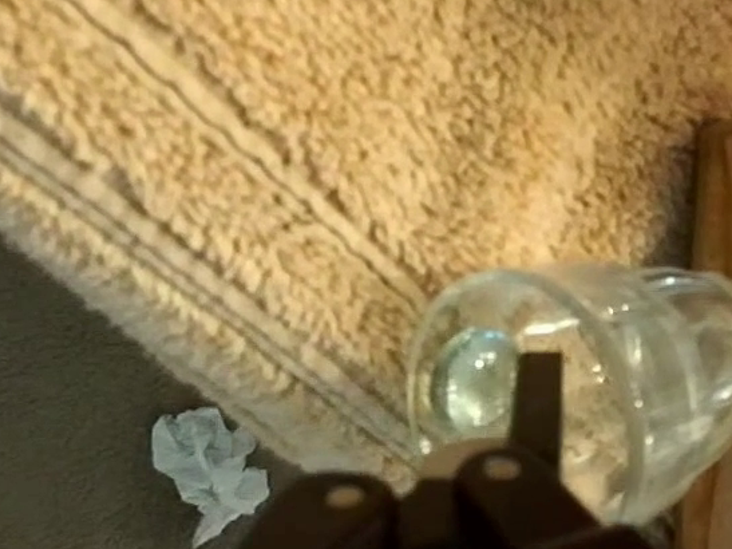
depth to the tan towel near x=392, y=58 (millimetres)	169
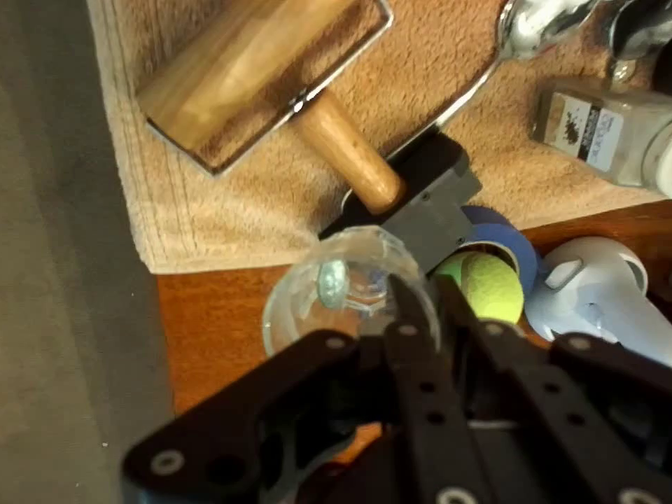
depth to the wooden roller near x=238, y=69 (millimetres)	238
